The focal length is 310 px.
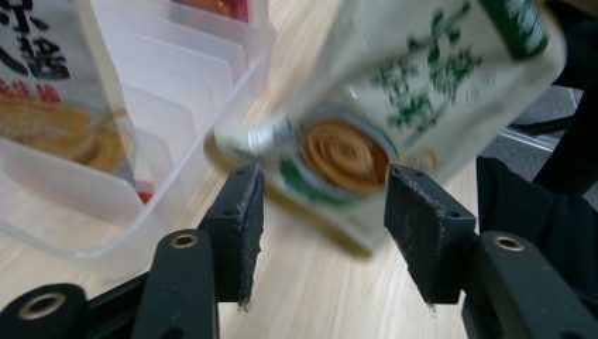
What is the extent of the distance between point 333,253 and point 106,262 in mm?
125

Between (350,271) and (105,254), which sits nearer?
(105,254)

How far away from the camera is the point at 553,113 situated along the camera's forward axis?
1379 millimetres

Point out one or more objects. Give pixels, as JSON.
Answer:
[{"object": "bag", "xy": [409, 91]}]

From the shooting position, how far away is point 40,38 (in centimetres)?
11.5

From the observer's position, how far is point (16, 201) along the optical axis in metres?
0.190

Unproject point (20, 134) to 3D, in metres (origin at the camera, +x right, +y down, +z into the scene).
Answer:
(-0.141, -0.018, 0.153)

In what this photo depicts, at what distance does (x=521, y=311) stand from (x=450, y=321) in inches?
6.02

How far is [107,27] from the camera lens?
0.792ft

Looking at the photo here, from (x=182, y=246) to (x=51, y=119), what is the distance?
0.125m

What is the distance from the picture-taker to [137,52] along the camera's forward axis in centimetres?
24.4

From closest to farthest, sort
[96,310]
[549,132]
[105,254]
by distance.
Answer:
[96,310] < [105,254] < [549,132]

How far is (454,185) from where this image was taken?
0.795ft

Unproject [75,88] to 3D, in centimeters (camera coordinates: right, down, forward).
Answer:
(-9.6, -3.5, 13.0)

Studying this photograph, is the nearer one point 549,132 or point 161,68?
point 161,68

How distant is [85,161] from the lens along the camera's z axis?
156mm

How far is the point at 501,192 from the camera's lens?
0.324 metres

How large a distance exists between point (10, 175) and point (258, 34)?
0.194 meters
